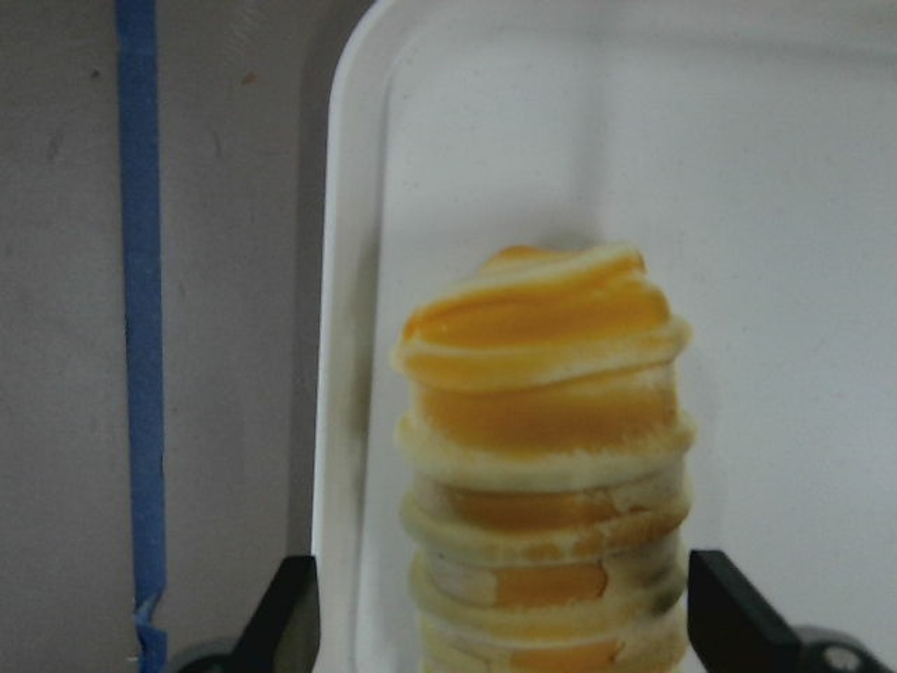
To center the gripper on the tray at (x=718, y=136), go left or right?
From what I can see, right.
vertical offset of the tray from the tool axis in the gripper frame, in millimetres?
Jog 105 mm up.
